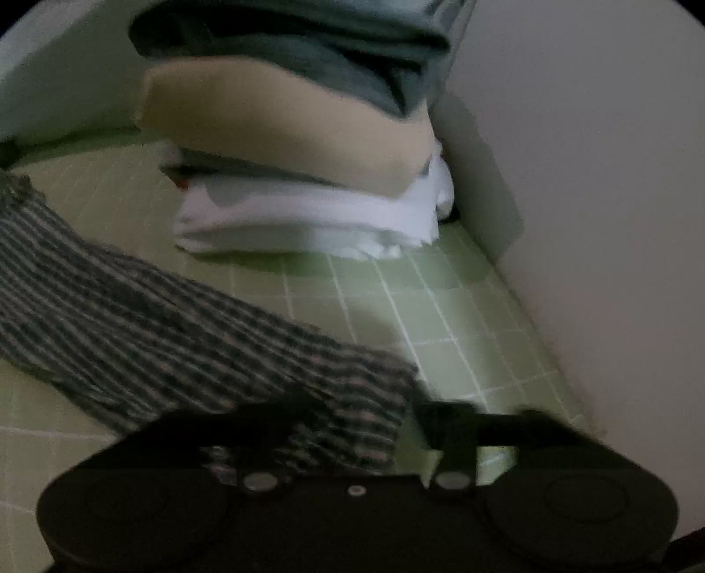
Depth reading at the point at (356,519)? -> Depth: 47mm.
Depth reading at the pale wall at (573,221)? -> Depth: 209mm.
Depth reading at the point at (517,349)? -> Depth: 212mm.
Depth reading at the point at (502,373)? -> Depth: 195mm.
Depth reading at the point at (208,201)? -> Depth: 186mm.
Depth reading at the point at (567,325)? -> Depth: 222mm.
